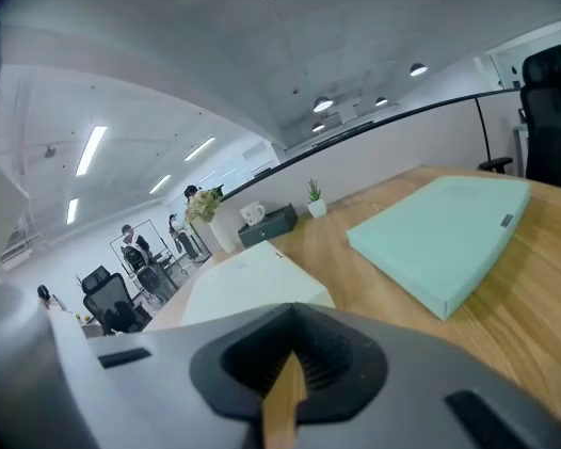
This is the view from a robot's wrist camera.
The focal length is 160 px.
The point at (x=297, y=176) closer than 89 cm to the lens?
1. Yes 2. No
1. Yes
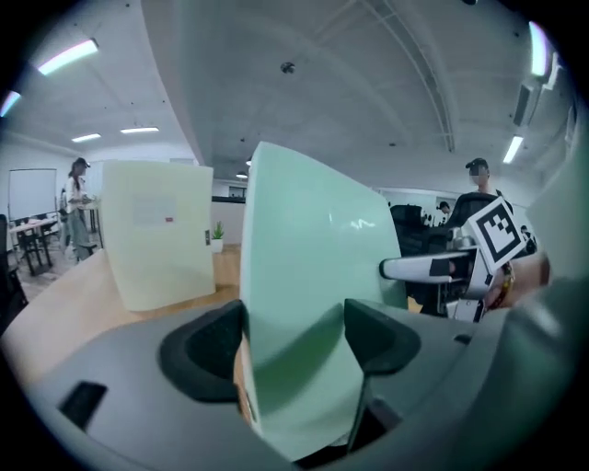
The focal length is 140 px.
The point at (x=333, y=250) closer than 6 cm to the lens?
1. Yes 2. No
2. No
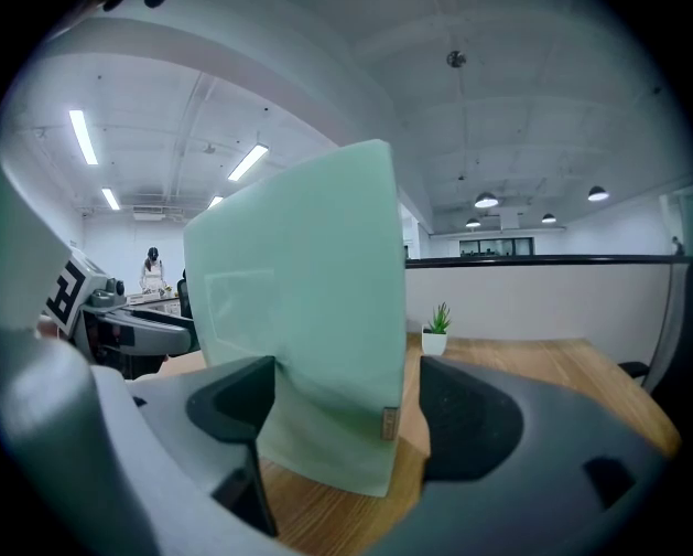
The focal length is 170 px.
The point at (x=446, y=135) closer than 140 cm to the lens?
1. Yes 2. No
2. No
